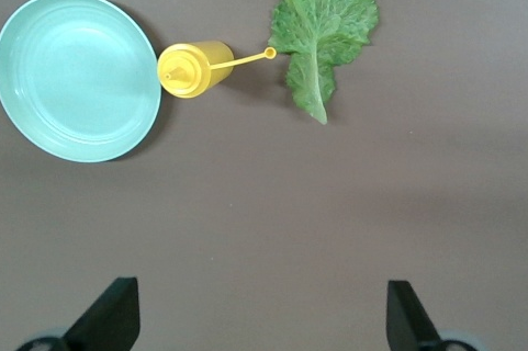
- Is the mint green plate at [76, 65] located on the left relative to the gripper in this image?
A. No B. Yes
- B. Yes
- lateral offset of the leaf at [325, 19] from the gripper fingers?
A. right by 0.048 meters B. left by 0.048 meters
- A. right by 0.048 meters
- How much more must the gripper move forward for its fingers to be level with the mint green plate at [76, 65]?
A. 0.359 meters B. 0.074 meters C. 0.034 meters D. 0.163 meters
- A. 0.359 meters
- From the wrist camera's point of view, how high or low is the leaf at [325, 19] relative to the gripper's aim?
A. down by 0.152 meters B. up by 0.152 meters
- B. up by 0.152 meters
- Which direction along the image's vertical axis must the gripper shift to point at the mint green plate at [76, 65]?
A. down B. up
- B. up
